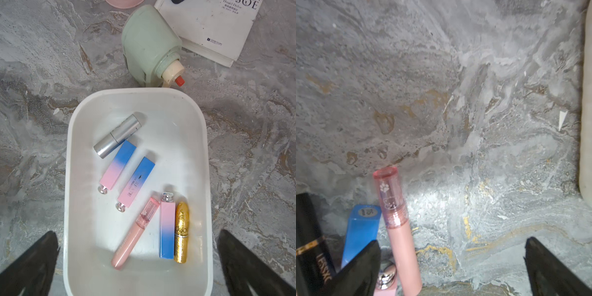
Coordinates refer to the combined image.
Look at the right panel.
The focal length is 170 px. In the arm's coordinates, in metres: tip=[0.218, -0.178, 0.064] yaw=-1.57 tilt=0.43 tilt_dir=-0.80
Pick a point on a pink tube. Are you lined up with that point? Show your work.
Pink tube: pixel (397, 230)
Where the gripper would land: (434, 204)
Offset right in the picture ~ -0.031 m
Offset up in the picture ~ -0.008 m
Picture right, in the arm's axes = (cos(yaw), sin(yaw)) = (cos(-1.57), sin(-1.57)) = (0.001, -1.000)
Picture up, in the arm's axes = (-sin(yaw), cos(yaw)) = (1.000, 0.001)
Move = offset right * picture right + offset up * picture up = -0.031 * (0.001, -1.000) + (-0.008) * (1.000, 0.001) = (-0.008, 0.031) m
New position = tip + move = (0.218, -0.178) + (-0.008, 0.031) = (0.210, -0.147) m
Distance to move = sqrt((-0.008)**2 + 0.031**2) = 0.032 m
Lined up (within 0.02 m)? 0.032 >= 0.02, so no
